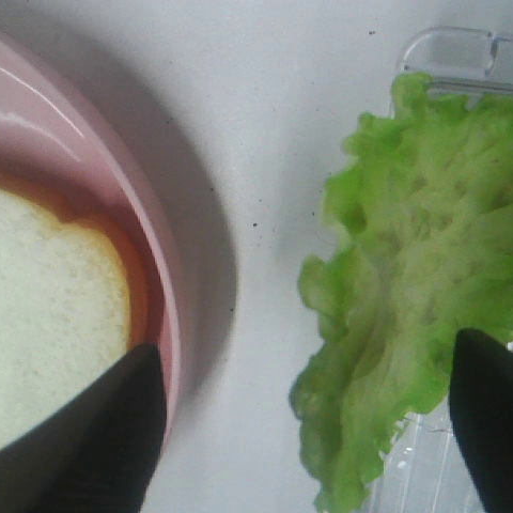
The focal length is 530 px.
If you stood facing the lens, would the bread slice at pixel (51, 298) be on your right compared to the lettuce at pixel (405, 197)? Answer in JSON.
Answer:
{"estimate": "yes"}
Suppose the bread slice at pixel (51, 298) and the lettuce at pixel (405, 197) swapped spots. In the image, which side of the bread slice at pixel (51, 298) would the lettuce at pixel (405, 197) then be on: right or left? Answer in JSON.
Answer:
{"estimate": "left"}
